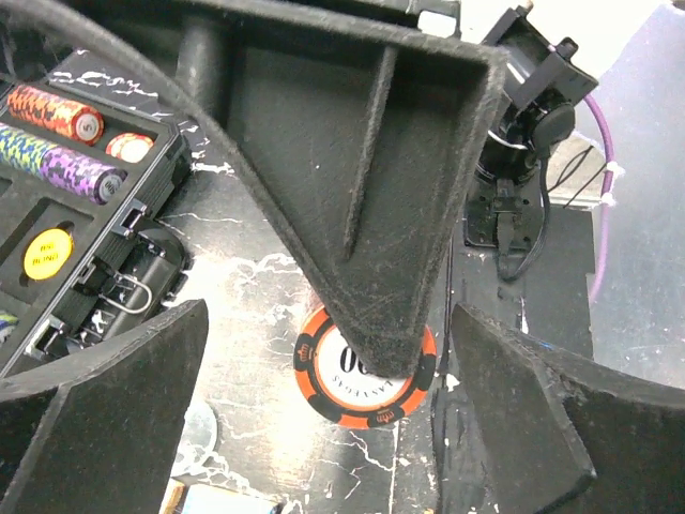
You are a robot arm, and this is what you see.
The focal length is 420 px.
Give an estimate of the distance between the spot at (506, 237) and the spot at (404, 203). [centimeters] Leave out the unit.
31.5
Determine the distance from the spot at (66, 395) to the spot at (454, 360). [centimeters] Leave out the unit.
32.9
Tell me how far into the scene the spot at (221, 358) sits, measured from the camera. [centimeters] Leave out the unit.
37.0
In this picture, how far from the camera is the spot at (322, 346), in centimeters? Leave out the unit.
11.5
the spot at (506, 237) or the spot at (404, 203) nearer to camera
spot at (404, 203)
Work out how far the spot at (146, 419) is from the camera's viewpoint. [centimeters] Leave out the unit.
10.1
